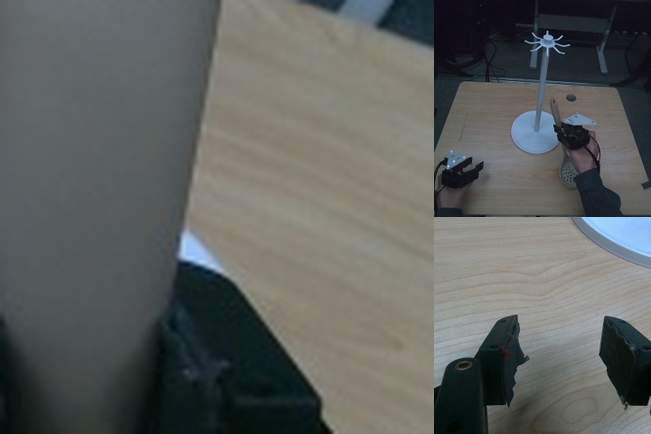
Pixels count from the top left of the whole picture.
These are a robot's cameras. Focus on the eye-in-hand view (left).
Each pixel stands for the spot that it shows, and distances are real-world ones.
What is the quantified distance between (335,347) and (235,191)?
0.259 ft

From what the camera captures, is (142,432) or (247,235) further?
(247,235)

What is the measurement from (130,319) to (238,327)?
0.01 metres

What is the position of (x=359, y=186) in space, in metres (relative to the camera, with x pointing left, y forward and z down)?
(-0.054, 0.380, -0.011)

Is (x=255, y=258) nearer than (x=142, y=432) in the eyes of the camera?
No

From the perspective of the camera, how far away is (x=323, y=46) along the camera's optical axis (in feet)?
1.47

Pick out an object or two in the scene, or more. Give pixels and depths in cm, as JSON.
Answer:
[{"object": "beige handle", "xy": [94, 215], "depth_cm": 7.9}]

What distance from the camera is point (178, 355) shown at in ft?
0.28

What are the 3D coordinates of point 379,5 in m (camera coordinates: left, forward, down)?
(-0.249, 1.578, -0.341)

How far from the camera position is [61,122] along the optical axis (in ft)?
0.25

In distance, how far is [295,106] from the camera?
0.41 m

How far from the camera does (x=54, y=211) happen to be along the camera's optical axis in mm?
78

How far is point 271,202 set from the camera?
362mm

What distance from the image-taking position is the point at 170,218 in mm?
83

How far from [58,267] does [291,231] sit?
0.906 feet

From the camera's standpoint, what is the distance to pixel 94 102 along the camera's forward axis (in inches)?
2.93
